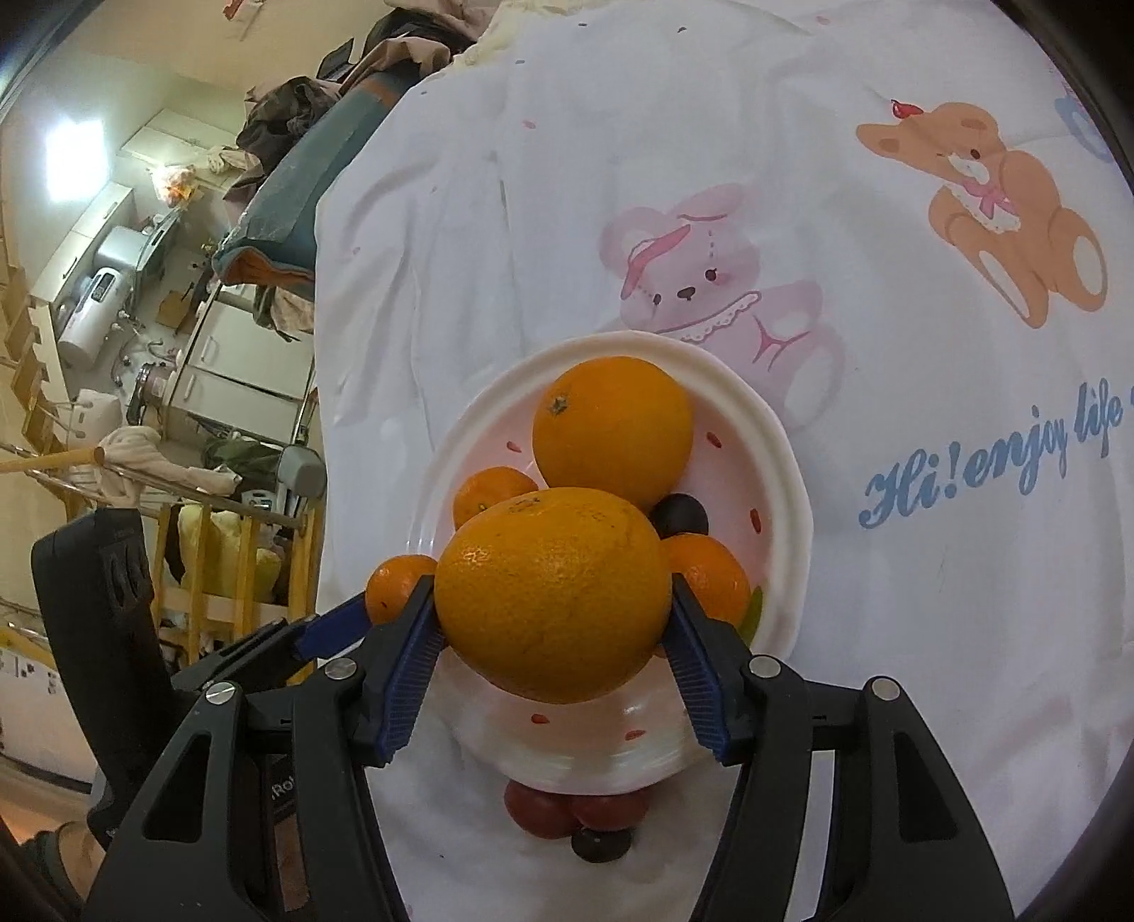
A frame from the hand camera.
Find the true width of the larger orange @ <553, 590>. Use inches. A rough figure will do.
2 inches
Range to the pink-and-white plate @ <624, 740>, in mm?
142 millimetres
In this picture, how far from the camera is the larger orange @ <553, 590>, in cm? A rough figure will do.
9 centimetres
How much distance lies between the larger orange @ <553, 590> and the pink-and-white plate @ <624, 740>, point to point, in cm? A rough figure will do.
9 centimetres
